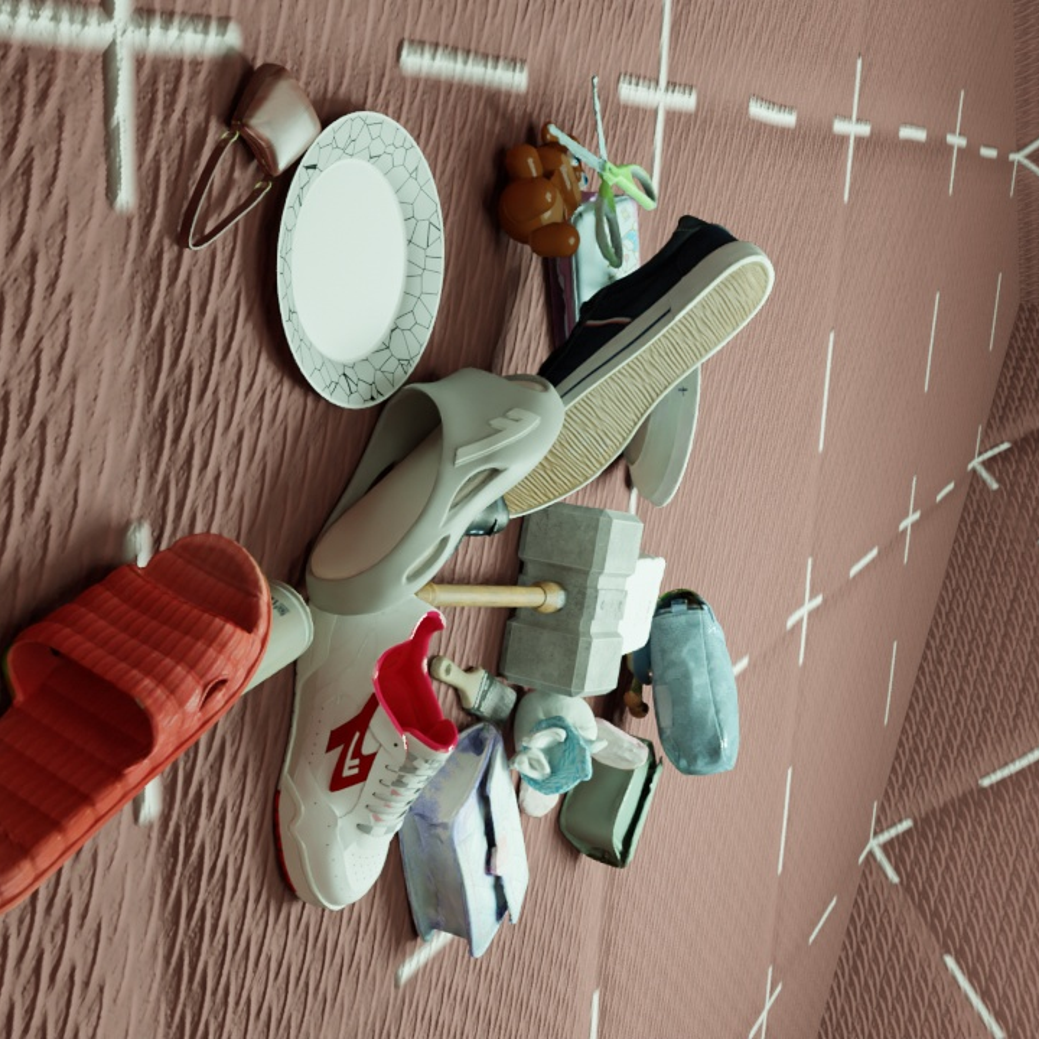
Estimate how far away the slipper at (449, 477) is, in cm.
91.3
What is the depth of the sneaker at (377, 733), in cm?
90.7
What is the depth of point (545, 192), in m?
1.01
